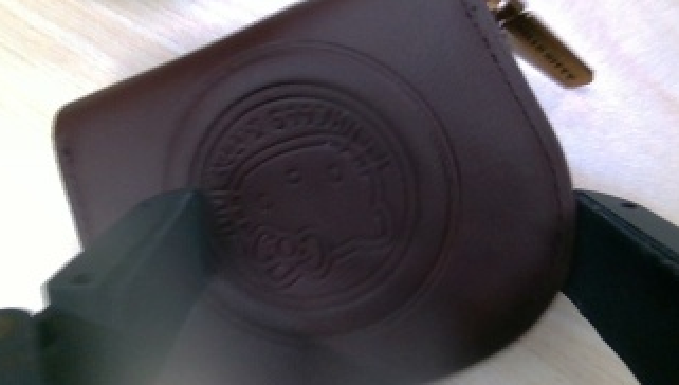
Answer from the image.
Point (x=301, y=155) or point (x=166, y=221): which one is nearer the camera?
In this photo, of point (x=301, y=155) and point (x=166, y=221), the one closer to the camera is point (x=166, y=221).
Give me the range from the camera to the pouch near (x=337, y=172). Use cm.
The image puts the pouch near (x=337, y=172) at a depth of 9.7 cm.
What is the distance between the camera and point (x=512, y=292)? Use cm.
Seen from the camera, point (x=512, y=292) lies at a depth of 9.7 cm.
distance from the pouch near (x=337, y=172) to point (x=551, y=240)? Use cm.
From the pouch near (x=337, y=172) to point (x=551, y=240) it is 4.6 cm.
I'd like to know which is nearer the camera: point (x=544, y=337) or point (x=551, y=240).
Of point (x=544, y=337) and point (x=551, y=240), the lower depth value goes to point (x=551, y=240).
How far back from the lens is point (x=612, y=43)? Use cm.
In this image, the depth of point (x=612, y=43) is roughly 10.9 cm.
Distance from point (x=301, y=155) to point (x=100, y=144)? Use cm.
The real-world distance between point (x=100, y=144) and point (x=301, y=155) is approximately 4.7 cm.
